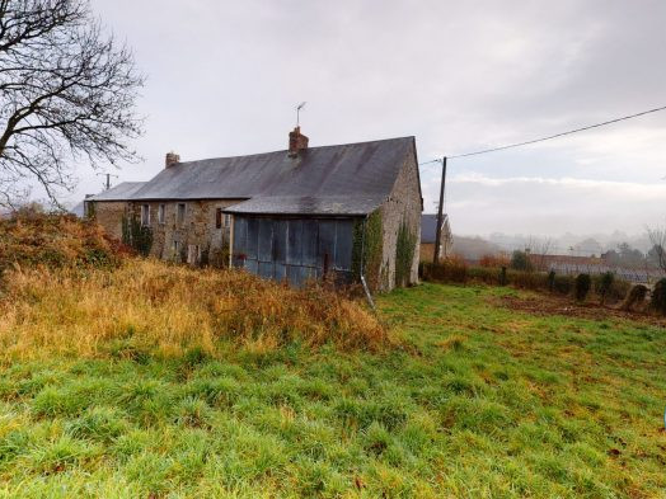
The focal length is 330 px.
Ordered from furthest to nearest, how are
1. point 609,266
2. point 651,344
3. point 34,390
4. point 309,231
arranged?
point 609,266
point 309,231
point 651,344
point 34,390

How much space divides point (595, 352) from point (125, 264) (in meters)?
12.1

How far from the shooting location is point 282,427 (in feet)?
10.4

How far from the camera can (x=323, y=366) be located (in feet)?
15.7

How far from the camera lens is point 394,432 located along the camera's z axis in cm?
342

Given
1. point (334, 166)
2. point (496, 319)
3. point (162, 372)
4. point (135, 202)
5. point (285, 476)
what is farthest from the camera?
point (135, 202)

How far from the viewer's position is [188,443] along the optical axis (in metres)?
2.71

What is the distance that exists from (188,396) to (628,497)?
160 inches

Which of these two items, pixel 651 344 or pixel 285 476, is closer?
pixel 285 476

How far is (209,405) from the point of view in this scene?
3.49m

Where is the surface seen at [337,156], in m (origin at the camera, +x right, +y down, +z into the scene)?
(0.17, -4.74, 17.05)

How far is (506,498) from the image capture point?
262cm

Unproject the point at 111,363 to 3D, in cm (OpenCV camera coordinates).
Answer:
(-273, 140, 398)

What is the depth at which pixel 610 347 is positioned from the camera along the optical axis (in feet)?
25.6

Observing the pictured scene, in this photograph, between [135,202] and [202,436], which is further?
[135,202]

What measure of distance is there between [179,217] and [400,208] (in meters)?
13.4

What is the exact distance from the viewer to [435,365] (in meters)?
5.38

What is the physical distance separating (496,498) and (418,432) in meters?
0.88

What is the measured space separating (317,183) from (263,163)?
538cm

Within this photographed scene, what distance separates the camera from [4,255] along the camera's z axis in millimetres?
7615

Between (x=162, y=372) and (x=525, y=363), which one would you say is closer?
(x=162, y=372)

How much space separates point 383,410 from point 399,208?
12.1 m

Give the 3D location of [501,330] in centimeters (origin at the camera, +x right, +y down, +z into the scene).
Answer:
(417, 202, 854)
